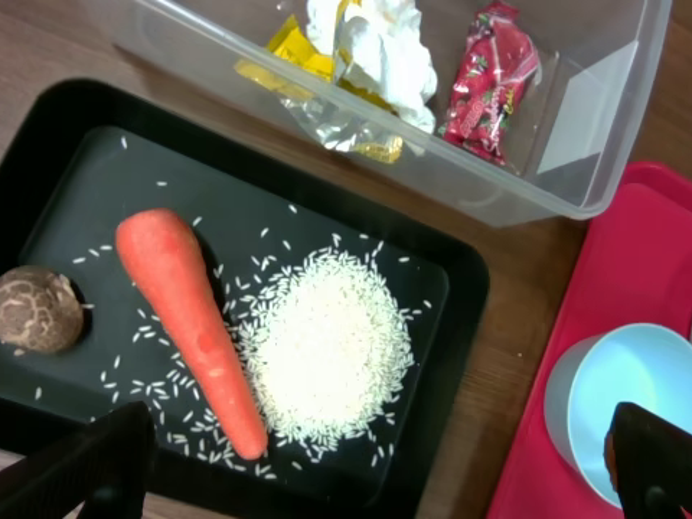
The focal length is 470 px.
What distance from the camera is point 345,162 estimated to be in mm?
319

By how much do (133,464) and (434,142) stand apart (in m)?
0.187

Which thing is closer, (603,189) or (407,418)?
(603,189)

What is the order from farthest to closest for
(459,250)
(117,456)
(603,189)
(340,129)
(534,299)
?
1. (534,299)
2. (459,250)
3. (340,129)
4. (603,189)
5. (117,456)

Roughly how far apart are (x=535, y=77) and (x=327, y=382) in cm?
27.4

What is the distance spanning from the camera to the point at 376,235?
310 mm

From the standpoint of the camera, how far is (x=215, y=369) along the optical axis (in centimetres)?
26.2

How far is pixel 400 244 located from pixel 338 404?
4.33 inches

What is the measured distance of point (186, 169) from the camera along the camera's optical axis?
0.298m

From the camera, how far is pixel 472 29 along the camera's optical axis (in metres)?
0.329

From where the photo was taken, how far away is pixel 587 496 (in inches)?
12.51

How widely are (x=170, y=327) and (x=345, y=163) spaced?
0.492ft

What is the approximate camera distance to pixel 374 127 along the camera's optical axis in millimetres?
234

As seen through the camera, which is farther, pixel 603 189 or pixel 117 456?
pixel 603 189

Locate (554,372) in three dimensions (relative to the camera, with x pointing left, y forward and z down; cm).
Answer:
(-14.8, 31.9, 8.0)

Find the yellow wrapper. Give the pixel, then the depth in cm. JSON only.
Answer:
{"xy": [302, 51], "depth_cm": 30.2}

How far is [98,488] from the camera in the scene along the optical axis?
8.2 cm

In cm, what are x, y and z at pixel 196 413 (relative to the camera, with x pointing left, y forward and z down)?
(8.7, 28.1, 9.0)
